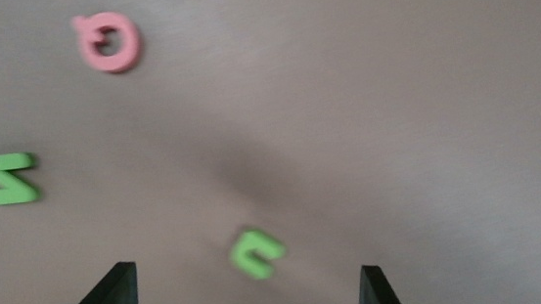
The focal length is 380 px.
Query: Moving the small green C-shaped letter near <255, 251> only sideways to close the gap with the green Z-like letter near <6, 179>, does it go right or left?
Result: Left
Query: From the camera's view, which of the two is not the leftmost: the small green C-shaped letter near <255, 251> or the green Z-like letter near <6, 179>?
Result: The small green C-shaped letter
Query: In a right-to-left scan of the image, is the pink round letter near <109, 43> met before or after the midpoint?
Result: After
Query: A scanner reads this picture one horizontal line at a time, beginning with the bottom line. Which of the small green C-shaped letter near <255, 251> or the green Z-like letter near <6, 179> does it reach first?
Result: The small green C-shaped letter
